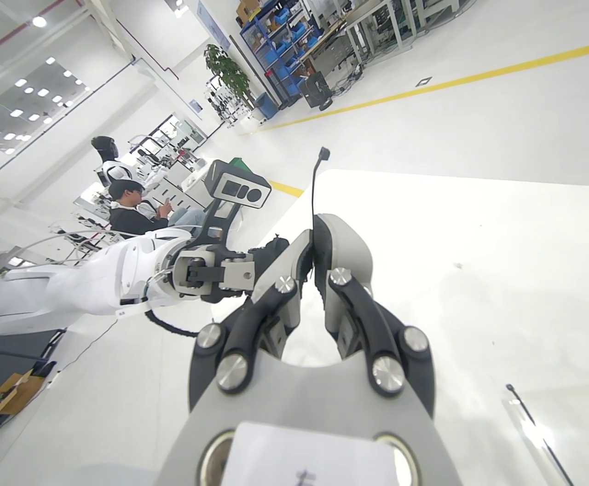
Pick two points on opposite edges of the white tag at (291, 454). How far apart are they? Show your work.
Actual span ≈ 3.6 cm
Endpoints: (229, 454), (393, 454)
Span in pixels = 393 − 229 = 164 px
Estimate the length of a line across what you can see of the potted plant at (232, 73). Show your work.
Actual span ≈ 47.0 cm
Endpoints: (223, 83), (239, 67)
Span in pixels = √((239 − 223)² + (83 − 67)²) = 23 px
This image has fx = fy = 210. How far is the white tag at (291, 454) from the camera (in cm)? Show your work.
Distance from the camera = focal length × actual span ÷ span in pixels = 210 × 3.6 ÷ 164 = 4.6 cm
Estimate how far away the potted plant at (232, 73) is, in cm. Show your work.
Distance from the camera = focal length × actual span ÷ span in pixels = 210 × 47.0 ÷ 23 = 429.1 cm
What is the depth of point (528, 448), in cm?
18.6
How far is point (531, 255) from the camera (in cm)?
27.3
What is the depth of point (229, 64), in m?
4.159
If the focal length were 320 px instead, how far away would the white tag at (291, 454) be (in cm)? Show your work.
Distance from the camera = focal length × actual span ÷ span in pixels = 320 × 3.6 ÷ 164 = 7.0 cm
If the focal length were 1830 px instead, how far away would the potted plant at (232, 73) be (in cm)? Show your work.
Distance from the camera = focal length × actual span ÷ span in pixels = 1830 × 47.0 ÷ 23 = 3739.6 cm
